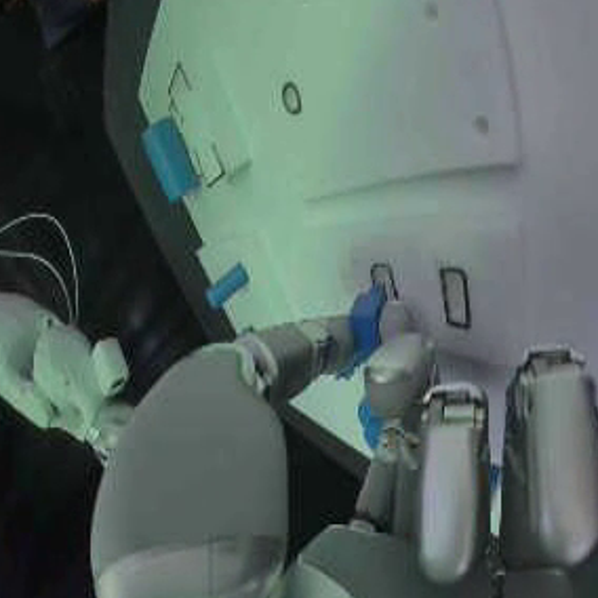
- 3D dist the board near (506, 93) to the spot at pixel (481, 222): 1.5 in
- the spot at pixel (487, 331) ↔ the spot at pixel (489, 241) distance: 1.3 in
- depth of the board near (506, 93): 2.4 in
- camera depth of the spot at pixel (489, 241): 3.4 in
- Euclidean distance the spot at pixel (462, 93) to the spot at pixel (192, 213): 11.4 in
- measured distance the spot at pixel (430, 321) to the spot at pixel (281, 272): 4.8 in
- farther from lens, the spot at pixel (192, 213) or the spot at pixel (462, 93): the spot at pixel (192, 213)
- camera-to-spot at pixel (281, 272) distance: 8.6 in
